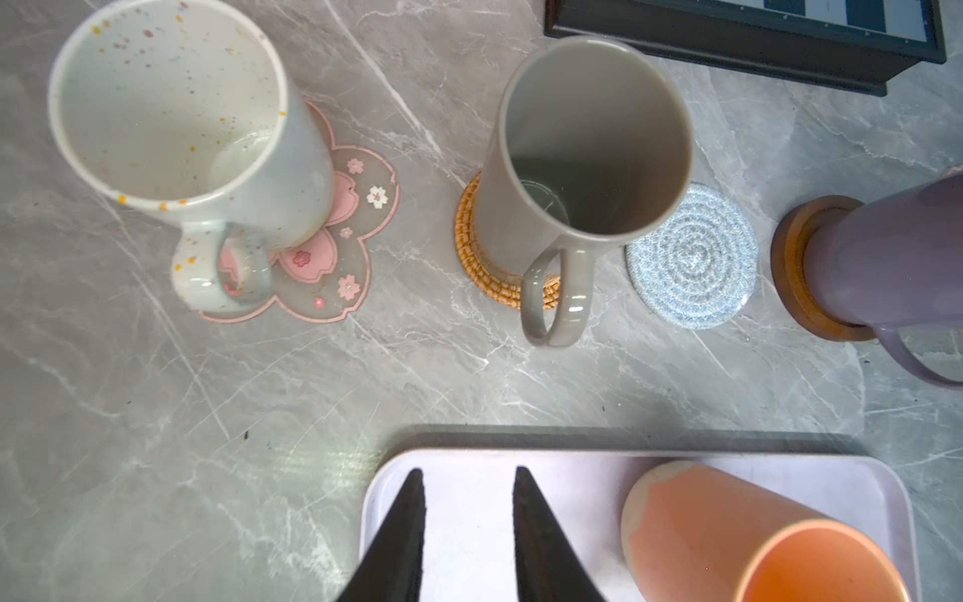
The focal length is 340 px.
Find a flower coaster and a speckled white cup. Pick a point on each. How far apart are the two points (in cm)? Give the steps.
Flower coaster: at (339, 245), depth ~ 23.3 cm
Speckled white cup: at (172, 104), depth ~ 17.7 cm
Difference in the image plane ~ 9.1 cm
Depth difference = 23.3 - 17.7 = 5.6 cm
Total distance = sqrt(difference in the image plane**2 + depth difference**2) = sqrt(9.1**2 + 5.6**2) = 10.7 cm
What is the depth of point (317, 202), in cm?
19.4
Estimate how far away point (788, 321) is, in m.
0.26
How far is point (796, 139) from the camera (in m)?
0.29
